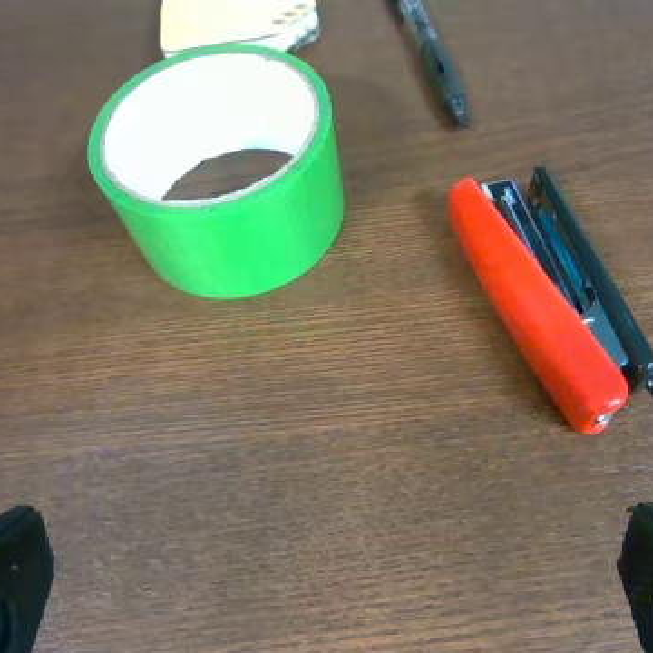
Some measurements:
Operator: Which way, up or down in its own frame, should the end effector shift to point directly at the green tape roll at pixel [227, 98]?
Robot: Up
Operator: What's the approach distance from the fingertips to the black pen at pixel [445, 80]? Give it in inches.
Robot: Roughly 8.9 in
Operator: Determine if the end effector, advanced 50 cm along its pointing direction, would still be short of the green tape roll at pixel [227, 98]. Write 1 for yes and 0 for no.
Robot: 0
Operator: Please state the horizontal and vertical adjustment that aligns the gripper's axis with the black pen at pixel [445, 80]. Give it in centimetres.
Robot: Right 4.7 cm and up 5.5 cm
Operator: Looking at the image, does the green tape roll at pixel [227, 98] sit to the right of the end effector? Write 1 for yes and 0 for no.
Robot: 0
